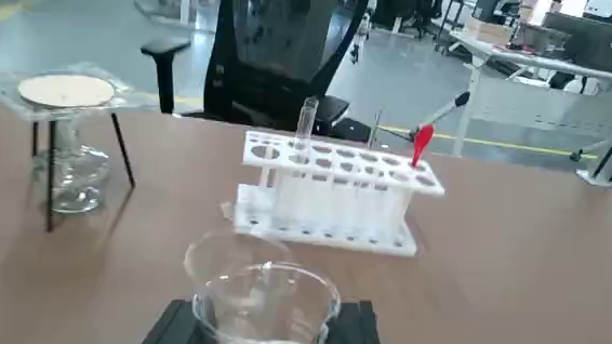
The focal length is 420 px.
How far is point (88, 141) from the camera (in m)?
0.580
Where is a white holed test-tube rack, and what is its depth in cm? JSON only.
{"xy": [322, 193], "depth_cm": 48.1}
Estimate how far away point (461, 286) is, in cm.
47.8
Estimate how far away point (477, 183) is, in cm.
72.2
